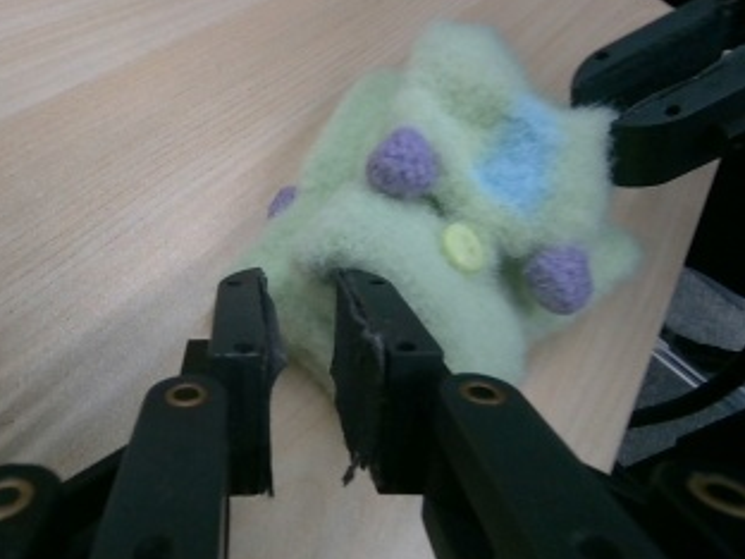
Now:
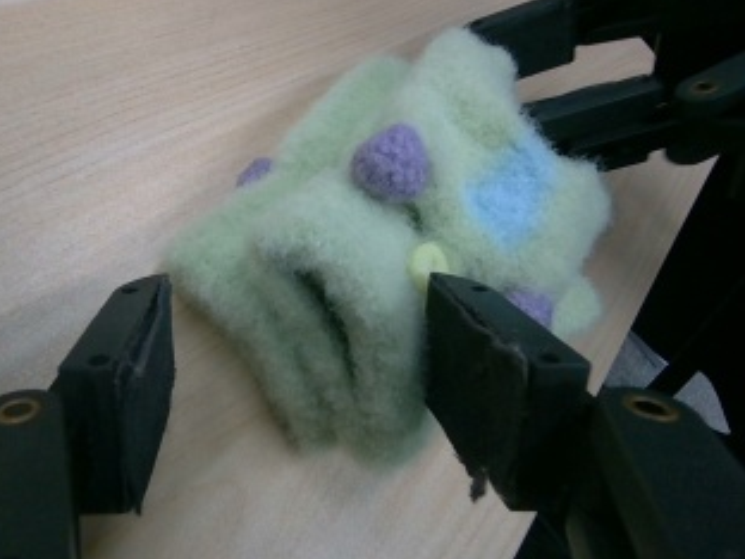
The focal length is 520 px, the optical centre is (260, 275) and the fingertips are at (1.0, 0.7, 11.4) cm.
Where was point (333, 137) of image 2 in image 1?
[344, 155]
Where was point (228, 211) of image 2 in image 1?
[265, 240]
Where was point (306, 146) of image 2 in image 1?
[323, 169]
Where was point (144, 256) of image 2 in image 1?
[198, 293]
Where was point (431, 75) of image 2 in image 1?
[419, 75]
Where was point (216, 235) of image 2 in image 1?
[259, 263]
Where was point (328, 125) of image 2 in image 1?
[338, 145]
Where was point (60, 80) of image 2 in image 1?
[100, 153]
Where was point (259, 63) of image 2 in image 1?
[267, 99]
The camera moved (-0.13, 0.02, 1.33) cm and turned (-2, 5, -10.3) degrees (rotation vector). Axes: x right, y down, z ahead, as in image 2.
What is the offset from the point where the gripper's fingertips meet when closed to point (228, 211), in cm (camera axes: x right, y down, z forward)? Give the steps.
In image 1: (265, 240)
Lens distortion: small
Without the rotation = (265, 240) rotated by (2, -5, 10.3) degrees = (228, 219)
Parallax in y = 219 - 211 = 8 px, too small to triangulate
Depth by eye ≈ 12.6 cm
Right of the camera = (x - centre x) · depth / focal length = (228 - 260) · 12.6 / 520 = -0.8 cm
Down from the camera = (y - centre y) · depth / focal length = (211 - 275) · 12.6 / 520 = -1.6 cm
Offset = (right, down, depth) - fingertips = (-0.8, -1.6, 12.6) - (1.0, 0.7, 11.4) = (-1.8, -2.3, 1.2) cm
Would closing now pinch that exact spot? no
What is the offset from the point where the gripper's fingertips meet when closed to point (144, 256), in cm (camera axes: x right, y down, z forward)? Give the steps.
In image 1: (198, 293)
Lens distortion: small
Without the rotation = (198, 293) rotated by (2, -5, 10.3) degrees = (151, 259)
Parallax in x = 151 - 144 = 7 px, too small to triangulate
Depth by eye ≈ 12.0 cm
Right of the camera = (x - centre x) · depth / focal length = (144 - 260) · 12.0 / 520 = -2.7 cm
Down from the camera = (y - centre y) · depth / focal length = (256 - 275) · 12.0 / 520 = -0.4 cm
Offset = (right, down, depth) - fingertips = (-2.7, -0.4, 12.0) - (1.0, 0.7, 11.4) = (-3.7, -1.1, 0.6) cm
Would closing now pinch that exact spot? maybe
